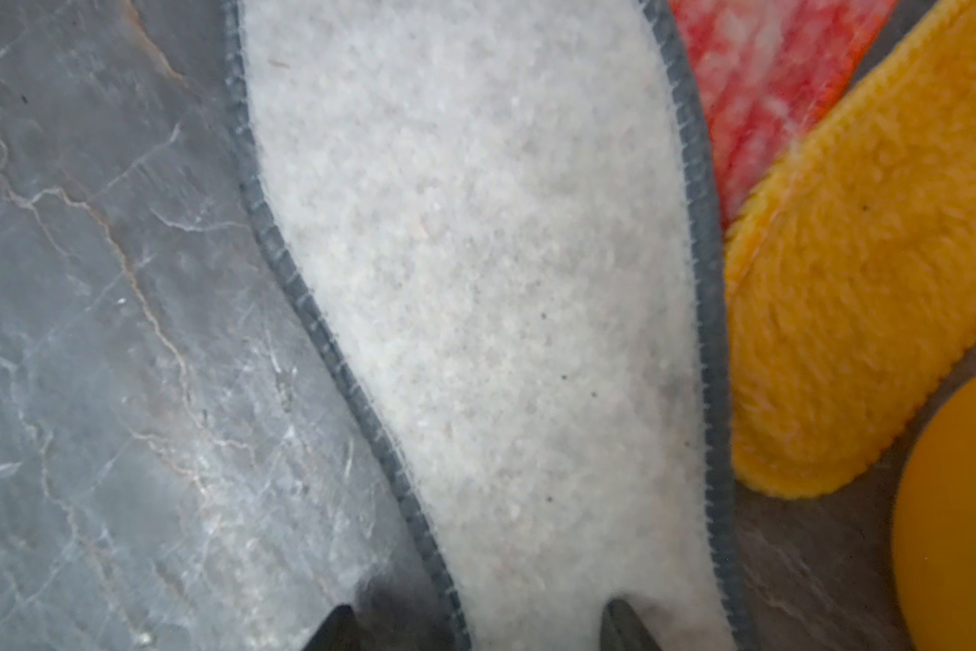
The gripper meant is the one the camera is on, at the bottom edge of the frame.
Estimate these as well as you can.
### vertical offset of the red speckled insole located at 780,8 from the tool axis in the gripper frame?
10.5 centimeters up

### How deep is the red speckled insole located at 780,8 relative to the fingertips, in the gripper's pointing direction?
6.5 centimeters

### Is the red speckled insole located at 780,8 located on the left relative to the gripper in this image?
no

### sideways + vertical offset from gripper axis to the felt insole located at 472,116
0.1 centimeters left / 8.5 centimeters up

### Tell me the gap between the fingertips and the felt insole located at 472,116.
9.6 centimeters

